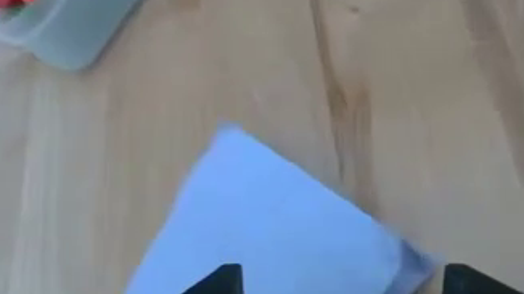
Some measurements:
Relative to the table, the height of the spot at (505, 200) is 0.0 centimetres.
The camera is 13.3 centimetres above the table.
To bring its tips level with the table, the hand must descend 3.1 centimetres.
